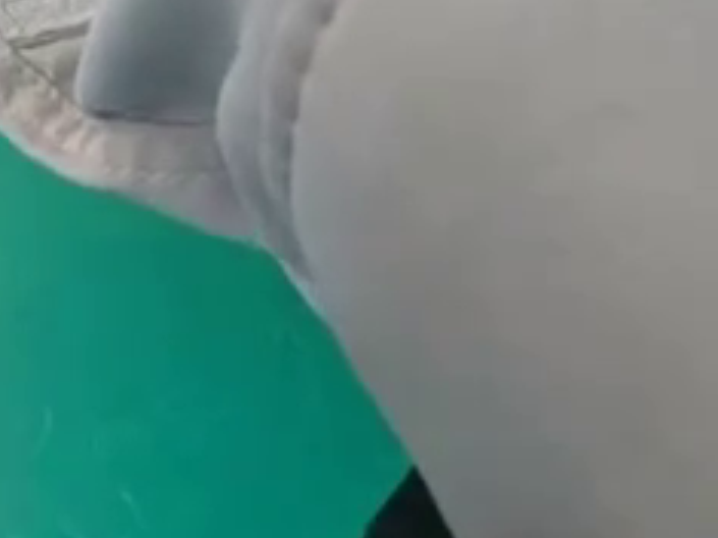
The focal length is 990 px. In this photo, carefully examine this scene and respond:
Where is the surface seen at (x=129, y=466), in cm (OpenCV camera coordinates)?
(-6.5, 5.7, 28.5)

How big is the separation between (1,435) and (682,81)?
27.6cm

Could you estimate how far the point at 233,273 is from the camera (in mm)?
283

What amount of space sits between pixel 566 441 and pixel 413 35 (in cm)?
2.8

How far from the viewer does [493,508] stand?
0.224 ft

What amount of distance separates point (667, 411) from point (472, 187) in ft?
0.06

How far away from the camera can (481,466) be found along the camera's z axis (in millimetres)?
68

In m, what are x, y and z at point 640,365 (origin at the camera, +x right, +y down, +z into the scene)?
(0.017, 0.006, 0.059)

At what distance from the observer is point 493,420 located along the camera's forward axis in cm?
6.6

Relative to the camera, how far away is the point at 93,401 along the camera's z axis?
0.954 feet

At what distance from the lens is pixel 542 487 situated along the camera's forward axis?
0.211ft

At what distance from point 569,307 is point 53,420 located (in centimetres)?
25.7

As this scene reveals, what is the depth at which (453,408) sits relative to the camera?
0.07m

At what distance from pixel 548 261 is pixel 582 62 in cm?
1.2

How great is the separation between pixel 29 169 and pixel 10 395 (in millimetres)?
68

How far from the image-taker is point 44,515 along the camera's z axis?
29.1cm

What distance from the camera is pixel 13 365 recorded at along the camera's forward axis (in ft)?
0.98

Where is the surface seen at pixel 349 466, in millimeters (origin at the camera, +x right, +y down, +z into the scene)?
(-2, 54, 268)
